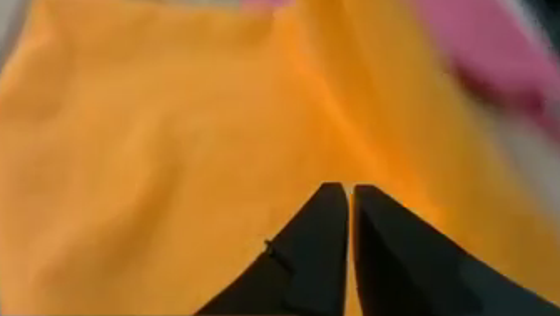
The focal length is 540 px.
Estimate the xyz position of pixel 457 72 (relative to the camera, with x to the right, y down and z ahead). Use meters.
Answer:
(0.123, -0.059, 0.368)

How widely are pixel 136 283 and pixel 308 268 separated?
20.1 centimetres

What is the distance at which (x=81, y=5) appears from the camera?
0.364 m

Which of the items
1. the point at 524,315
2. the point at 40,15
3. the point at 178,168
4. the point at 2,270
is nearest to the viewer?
the point at 524,315

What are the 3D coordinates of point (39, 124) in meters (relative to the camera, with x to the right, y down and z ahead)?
(-0.134, -0.019, 0.306)

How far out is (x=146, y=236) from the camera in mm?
271

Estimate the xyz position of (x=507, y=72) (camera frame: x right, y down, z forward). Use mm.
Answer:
(157, -59, 362)

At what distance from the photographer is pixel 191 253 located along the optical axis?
0.268 m

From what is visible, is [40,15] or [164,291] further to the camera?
[40,15]

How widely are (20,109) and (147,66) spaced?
0.079 metres

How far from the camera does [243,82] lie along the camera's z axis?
1.148 feet

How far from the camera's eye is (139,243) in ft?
0.878

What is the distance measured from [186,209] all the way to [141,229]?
2.5cm

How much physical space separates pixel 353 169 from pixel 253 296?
0.255 metres

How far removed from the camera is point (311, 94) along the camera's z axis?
1.148ft

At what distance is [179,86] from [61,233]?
11.8 centimetres

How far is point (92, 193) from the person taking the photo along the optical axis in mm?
283

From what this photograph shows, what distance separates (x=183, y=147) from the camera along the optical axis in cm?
30.9

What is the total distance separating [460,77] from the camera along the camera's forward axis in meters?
0.369

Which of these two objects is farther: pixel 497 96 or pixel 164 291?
pixel 497 96

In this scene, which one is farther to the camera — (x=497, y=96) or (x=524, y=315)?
(x=497, y=96)

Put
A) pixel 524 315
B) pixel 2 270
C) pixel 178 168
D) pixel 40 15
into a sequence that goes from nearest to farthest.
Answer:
pixel 524 315 → pixel 2 270 → pixel 178 168 → pixel 40 15

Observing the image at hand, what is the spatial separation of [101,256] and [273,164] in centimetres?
10.3
